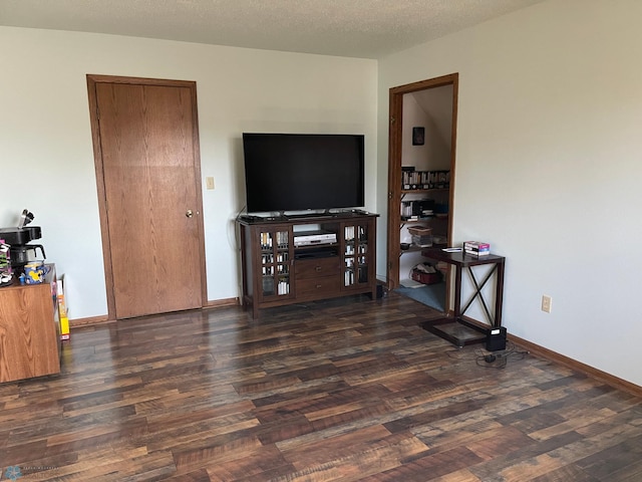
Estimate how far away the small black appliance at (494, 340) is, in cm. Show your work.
Edge pixels: (495, 327), (495, 351)
Actual size ≈ 17.3 cm
Size in pixels = 351 − 327 = 24 px
Focal length ≈ 470 px
Depth = focal length × actual size ÷ size in pixels = 470 × 17.3 ÷ 24 = 338.8 cm
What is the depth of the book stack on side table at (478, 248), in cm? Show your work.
Edge pixels: (463, 247), (490, 249)
Actual size ≈ 21.0 cm
Size in pixels = √((490 − 463)² + (249 − 247)²) = 27 px
Depth = focal length × actual size ÷ size in pixels = 470 × 21.0 ÷ 27 = 365.6 cm
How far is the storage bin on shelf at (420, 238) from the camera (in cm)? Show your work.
Edge pixels: (408, 230), (431, 230)
Actual size ≈ 25.7 cm
Size in pixels = 431 − 408 = 23 px
Depth = focal length × actual size ÷ size in pixels = 470 × 25.7 ÷ 23 = 525.2 cm
